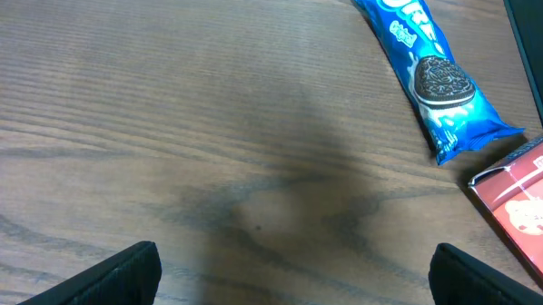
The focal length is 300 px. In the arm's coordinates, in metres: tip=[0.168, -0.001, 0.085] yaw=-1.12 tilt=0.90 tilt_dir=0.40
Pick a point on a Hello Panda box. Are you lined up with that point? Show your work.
Hello Panda box: at (528, 189)
Spot straight below the gripper: (280, 274)
Offset right in the image ≈ 0.146 m
Offset up in the image ≈ 0.047 m
Image right, in the arm's axes = (cos(yaw), sin(yaw)) = (cos(-1.12), sin(-1.12)) = (0.436, -0.900)
Image up, in the arm's axes = (-sin(yaw), cos(yaw)) = (0.900, 0.436)
Move = offset right * image right + offset up * image up = 0.146 * (0.436, -0.900) + 0.047 * (0.900, 0.436) = (0.106, -0.111) m
Goal = tip + move = (0.168, -0.001) + (0.106, -0.111) = (0.274, -0.112) m
Length of the move = sqrt(0.106^2 + (-0.111)^2) = 0.153 m
Lined up (within 0.02 m)? 0.153 >= 0.02, so no
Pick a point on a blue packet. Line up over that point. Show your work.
Blue packet: at (463, 122)
Spot straight below the gripper: (280, 274)
Offset right in the image ≈ 0.119 m
Offset up in the image ≈ 0.095 m
Image right, in the arm's axes = (cos(yaw), sin(yaw)) = (cos(-1.12), sin(-1.12)) = (0.436, -0.900)
Image up, in the arm's axes = (-sin(yaw), cos(yaw)) = (0.900, 0.436)
Move = offset right * image right + offset up * image up = 0.119 * (0.436, -0.900) + 0.095 * (0.900, 0.436) = (0.137, -0.066) m
Goal = tip + move = (0.168, -0.001) + (0.137, -0.066) = (0.305, -0.067) m
Length of the move = sqrt(0.137^2 + (-0.066)^2) = 0.152 m
Lined up before moving (within 0.02 m)? 0.152 >= 0.02, so no
